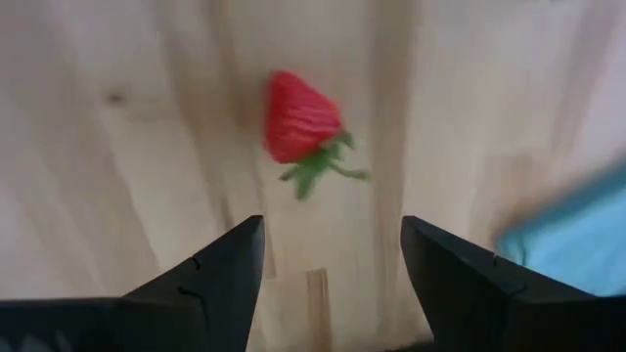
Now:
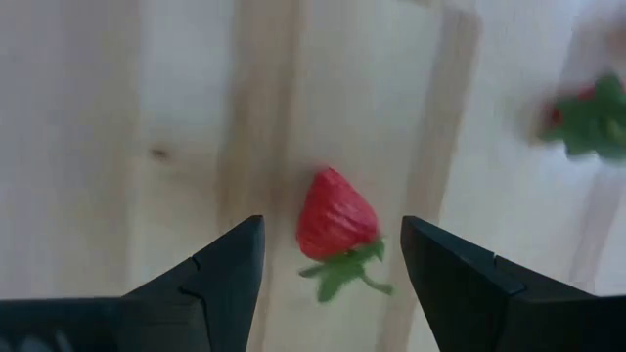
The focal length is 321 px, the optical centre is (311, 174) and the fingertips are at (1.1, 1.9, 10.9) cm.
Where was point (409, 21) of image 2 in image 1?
out of view
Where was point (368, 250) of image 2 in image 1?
[335, 143]
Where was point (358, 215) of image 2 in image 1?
[318, 116]
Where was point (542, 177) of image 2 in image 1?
[521, 33]
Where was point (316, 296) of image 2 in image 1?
[296, 195]
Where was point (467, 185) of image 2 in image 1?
[435, 64]
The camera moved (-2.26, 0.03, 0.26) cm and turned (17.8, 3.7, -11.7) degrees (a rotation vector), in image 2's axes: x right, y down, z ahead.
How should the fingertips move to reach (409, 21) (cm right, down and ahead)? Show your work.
Match in image 1: out of view, so can't triangulate
Depth by eye ≈ 12.5 cm
Right of the camera = (x − centre x) × depth / focal length = (409 − 311) × 12.5 / 321 = 3.8 cm
Down from the camera = (y − centre y) × depth / focal length = (21 − 174) × 12.5 / 321 = -6.0 cm
From the fingertips = (right, down, depth) − fingertips = (3.8, -6.0, 12.5) − (1.1, 1.9, 10.9) = (2.7, -7.9, 1.6) cm
Would the fingertips close on that exact spot? no
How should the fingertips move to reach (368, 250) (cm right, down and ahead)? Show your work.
Match in image 1: (335, 143)
Lens distortion: small
Without the rotation = (335, 143) rotated by (-17.8, -3.7, 11.7) degrees = (310, 247)
Shift in x = 310 − 368 = -58 px
Pixels from centre = 310 − 311 = -1 px
Depth = (focal length × move right − pixels from centre × move ahead) / shift = (321 × (-2.26) − (-1) × 0.26) / (-58) = (-725.46 − (-0.26)) / (-58) = -725.2 / (-58) = 12.5 cm
Right of the camera = (x − centre x) × depth / focal length = (368 − 311) × 12.5 / 321 = 2.2 cm
Down from the camera = (y − centre y) × depth / focal length = (250 − 174) × 12.5 / 321 = 3.0 cm
From the fingertips = (right, down, depth) − fingertips = (2.2, 3.0, 12.5) − (1.1, 1.9, 10.9) = (1.1, 1.1, 1.6) cm
Would the fingertips close on that exact spot? maybe
